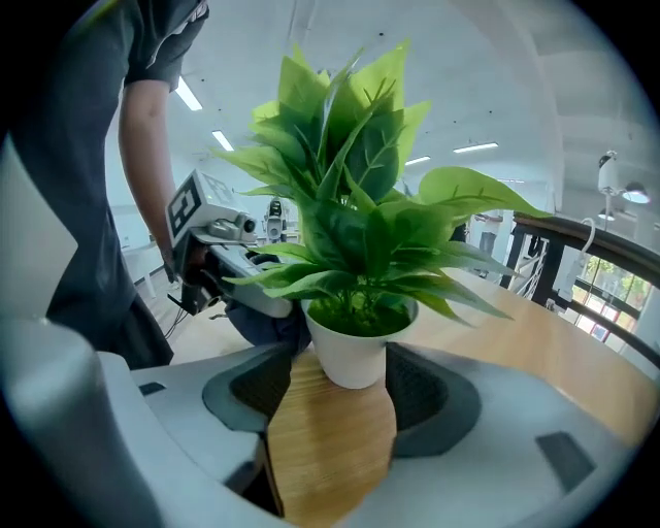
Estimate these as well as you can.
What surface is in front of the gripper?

A light wooden tabletop.

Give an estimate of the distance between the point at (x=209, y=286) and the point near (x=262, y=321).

81 millimetres

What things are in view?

There is a potted green plant, a wooden table, gripper jaws, a person in dark clothes, a grey and white device, ceiling lights and a dark railing.

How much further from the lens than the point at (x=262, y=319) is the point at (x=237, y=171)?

3772 millimetres

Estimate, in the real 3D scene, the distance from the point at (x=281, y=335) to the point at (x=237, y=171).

5620 millimetres

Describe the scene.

A gripper's two jaws, with dark textured pads, are on either side of a wooden surface, with a leafy green plant in a white pot just beyond them. A person in dark clothing stands on the left beside another grey and white device. Behind them is a bright room with ceiling lights and a dark railing on the right.

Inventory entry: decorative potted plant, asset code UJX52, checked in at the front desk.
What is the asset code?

The asset code is UJX52.

